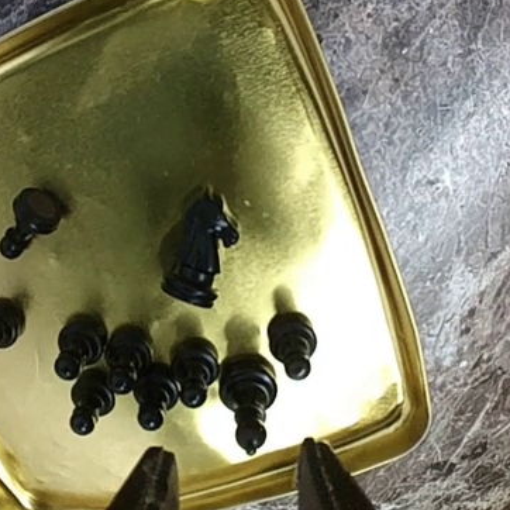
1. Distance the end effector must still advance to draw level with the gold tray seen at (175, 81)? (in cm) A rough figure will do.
8
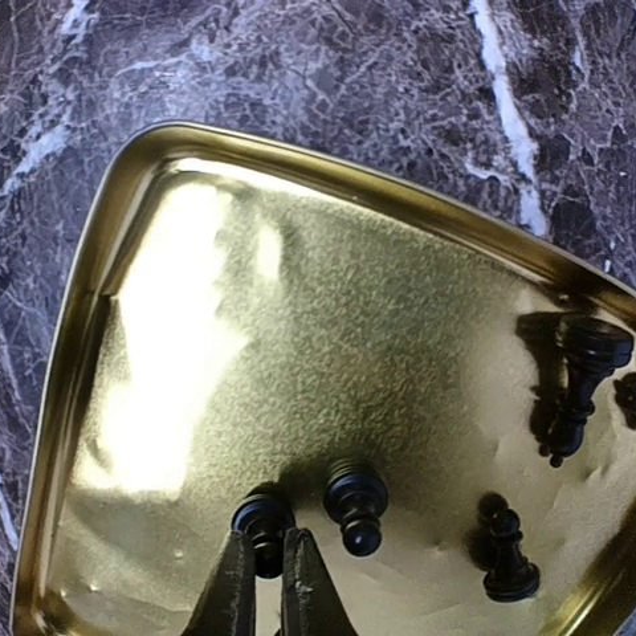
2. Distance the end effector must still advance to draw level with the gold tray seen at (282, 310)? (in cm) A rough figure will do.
3
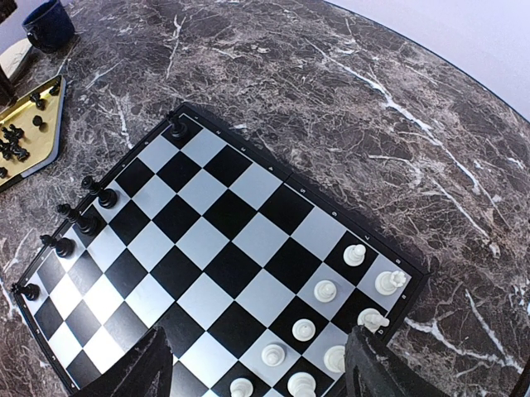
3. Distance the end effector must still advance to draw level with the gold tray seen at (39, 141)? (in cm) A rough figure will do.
25
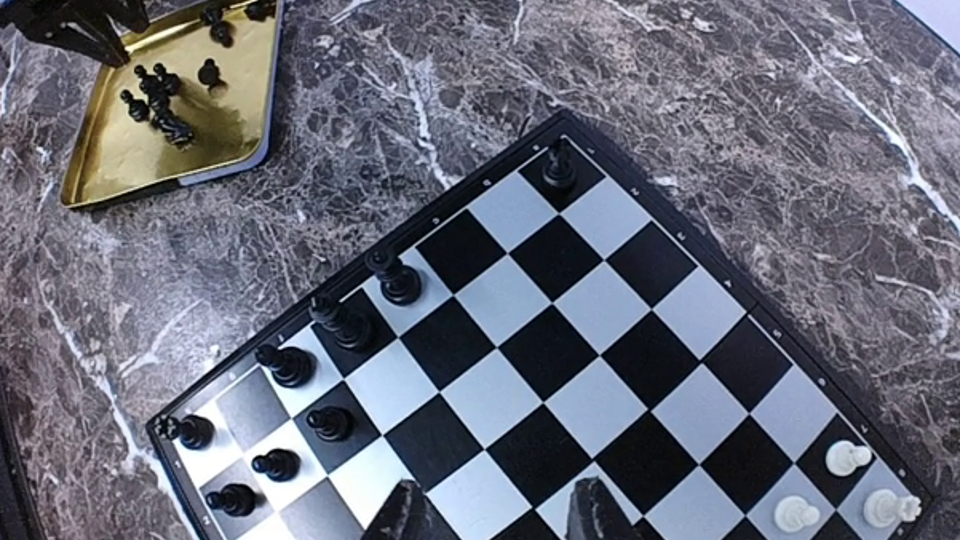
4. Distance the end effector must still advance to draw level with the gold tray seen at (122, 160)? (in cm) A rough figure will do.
25
